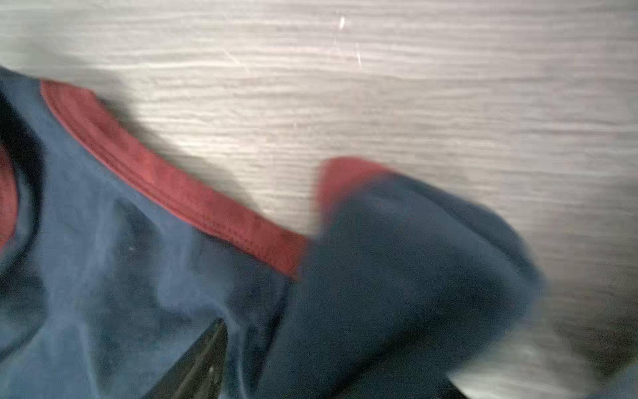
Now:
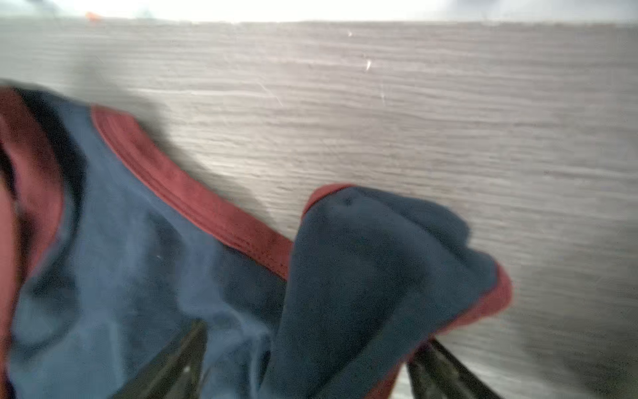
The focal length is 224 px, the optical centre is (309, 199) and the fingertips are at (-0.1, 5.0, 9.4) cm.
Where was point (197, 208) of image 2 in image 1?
[171, 194]
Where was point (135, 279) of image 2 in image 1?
[106, 274]
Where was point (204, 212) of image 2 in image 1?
[178, 197]
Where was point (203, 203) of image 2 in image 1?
[177, 188]
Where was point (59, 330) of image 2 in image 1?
[25, 334]
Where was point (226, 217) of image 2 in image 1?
[204, 202]
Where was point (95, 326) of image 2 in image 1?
[63, 328]
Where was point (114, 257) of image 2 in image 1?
[80, 252]
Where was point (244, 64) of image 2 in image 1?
[205, 30]
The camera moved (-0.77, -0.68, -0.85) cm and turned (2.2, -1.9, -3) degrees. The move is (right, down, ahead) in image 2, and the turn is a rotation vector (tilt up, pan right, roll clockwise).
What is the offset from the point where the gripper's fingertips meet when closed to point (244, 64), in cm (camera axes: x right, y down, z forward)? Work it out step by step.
In image 1: (205, 30)
Lens distortion: small
Corrected for the turn = (205, 30) rotated by (-2.2, 1.9, 3) degrees = (225, 41)
Disparity in y = 41 - 64 = -23 px
Pixels from centre = 41 - 199 = -158 px
Depth = (focal length * move down - pixels from centre * move ahead) / disparity = (224 * (-0.68) - (-158) * (-0.85)) / (-23) = (-152.32 - 134.3) / (-23) = -286.62 / (-23) = 12.5 cm
Right of the camera: about -3.6 cm
Down from the camera: about -7.1 cm
Offset = (right, down, depth) - fingertips = (-3.6, -7.1, 12.5) - (-0.1, 5.0, 9.4) = (-3.5, -12.1, 3.1) cm
Is that point where the fingertips would close? no
